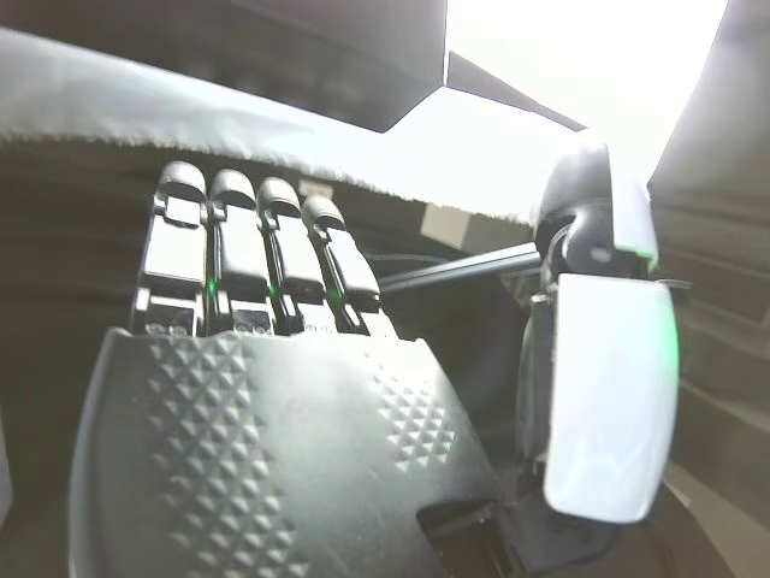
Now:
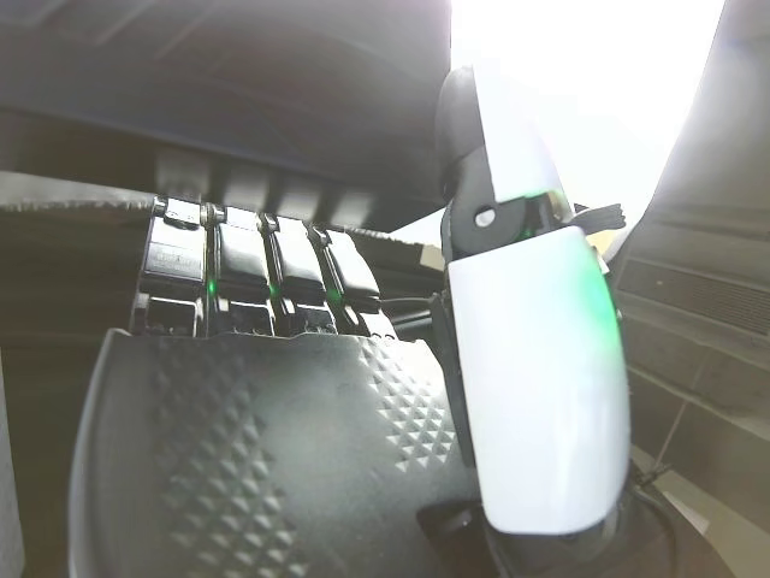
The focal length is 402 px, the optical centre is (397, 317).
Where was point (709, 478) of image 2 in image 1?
[693, 460]
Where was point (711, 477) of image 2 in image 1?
[696, 459]
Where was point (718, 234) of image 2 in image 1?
[716, 218]
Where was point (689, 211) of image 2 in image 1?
[689, 195]
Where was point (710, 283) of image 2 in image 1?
[705, 268]
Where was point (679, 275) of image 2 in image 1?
[675, 259]
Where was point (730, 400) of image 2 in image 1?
[719, 384]
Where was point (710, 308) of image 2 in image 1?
[704, 293]
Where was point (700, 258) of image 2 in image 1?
[697, 242]
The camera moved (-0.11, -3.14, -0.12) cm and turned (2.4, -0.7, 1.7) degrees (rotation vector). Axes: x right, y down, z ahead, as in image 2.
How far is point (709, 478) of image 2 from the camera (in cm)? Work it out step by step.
Same point in image 1: (693, 460)
Lens distortion: too large to triangulate
Depth ~ 169.6 cm
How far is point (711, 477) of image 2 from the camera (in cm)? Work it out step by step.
Same point in image 1: (696, 459)
Lens distortion: too large to triangulate
Depth ~ 168.5 cm
